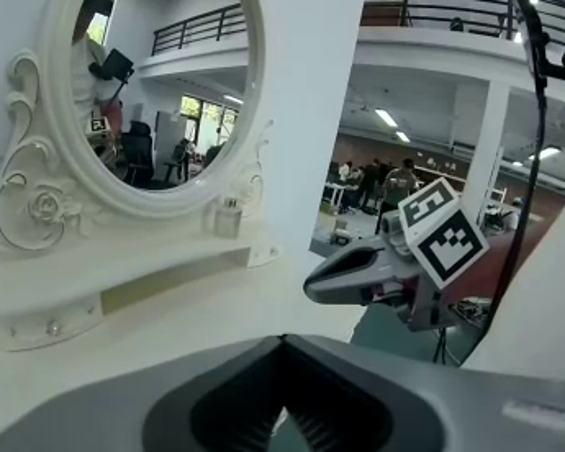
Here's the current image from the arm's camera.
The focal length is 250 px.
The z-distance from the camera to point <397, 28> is 2.172 m.
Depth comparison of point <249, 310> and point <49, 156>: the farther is point <249, 310>.
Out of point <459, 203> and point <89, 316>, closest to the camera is point <459, 203>.
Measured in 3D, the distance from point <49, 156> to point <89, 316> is 0.274 m.
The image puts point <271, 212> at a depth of 0.921 m.
